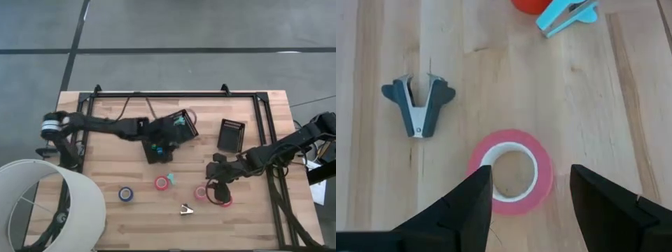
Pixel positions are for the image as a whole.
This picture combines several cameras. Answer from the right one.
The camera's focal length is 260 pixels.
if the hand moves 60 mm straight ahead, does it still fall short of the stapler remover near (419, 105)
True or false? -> true
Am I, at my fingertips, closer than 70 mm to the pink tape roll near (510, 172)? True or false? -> false
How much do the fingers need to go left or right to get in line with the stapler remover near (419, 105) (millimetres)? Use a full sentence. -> The lateral shift required before the jaws line up with the stapler remover near (419, 105) is 99 mm left.
